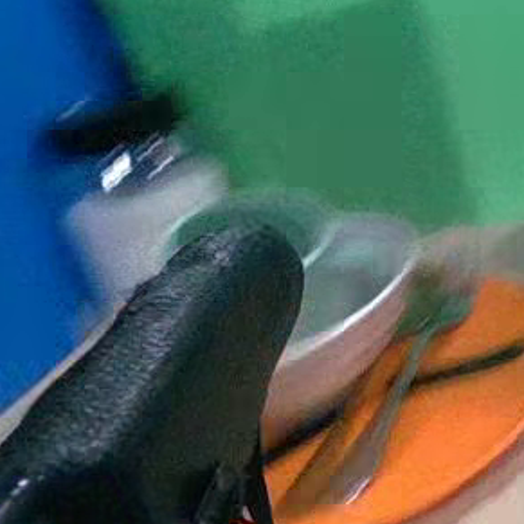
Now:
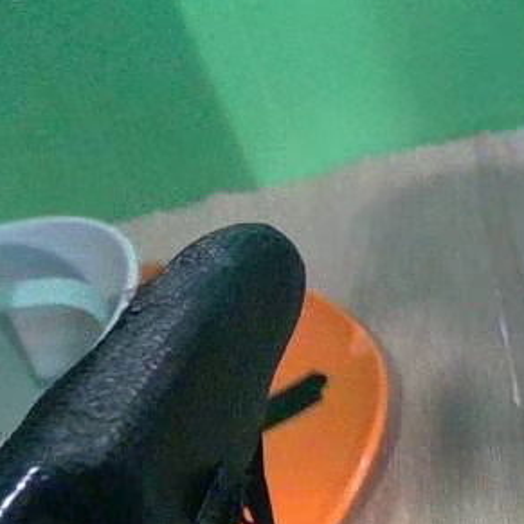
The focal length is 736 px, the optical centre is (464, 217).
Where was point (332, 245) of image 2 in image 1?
out of view
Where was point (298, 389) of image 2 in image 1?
[509, 344]
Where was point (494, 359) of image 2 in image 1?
out of view
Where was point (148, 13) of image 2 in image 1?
[420, 88]
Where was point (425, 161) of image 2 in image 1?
out of view
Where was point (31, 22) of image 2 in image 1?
[342, 91]
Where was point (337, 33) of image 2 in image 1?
out of view
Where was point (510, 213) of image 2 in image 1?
out of view
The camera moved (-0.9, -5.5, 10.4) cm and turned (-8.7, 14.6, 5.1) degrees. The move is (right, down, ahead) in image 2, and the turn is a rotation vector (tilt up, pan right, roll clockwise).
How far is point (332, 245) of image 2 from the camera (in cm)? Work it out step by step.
Match in image 1: out of view, so can't triangulate
Depth ≈ 37.5 cm
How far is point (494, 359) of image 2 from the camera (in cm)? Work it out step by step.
Match in image 1: out of view, so can't triangulate
Depth ≈ 29.2 cm
